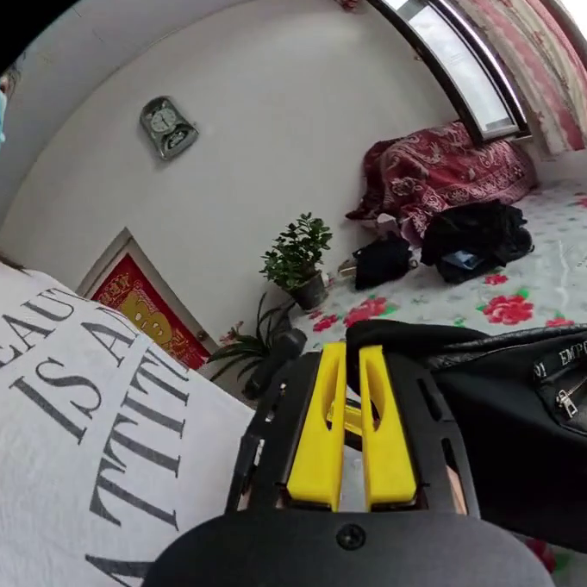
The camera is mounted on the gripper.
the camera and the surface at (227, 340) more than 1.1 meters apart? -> Yes.
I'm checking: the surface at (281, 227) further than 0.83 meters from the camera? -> Yes.
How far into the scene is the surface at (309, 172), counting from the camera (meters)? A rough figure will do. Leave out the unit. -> 1.8
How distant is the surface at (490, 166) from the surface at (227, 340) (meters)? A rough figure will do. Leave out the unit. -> 2.4
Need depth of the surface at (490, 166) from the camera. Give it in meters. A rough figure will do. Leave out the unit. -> 1.3
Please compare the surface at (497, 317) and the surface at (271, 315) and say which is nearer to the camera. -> surface at (497, 317)
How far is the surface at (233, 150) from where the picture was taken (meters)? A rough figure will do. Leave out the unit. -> 1.7
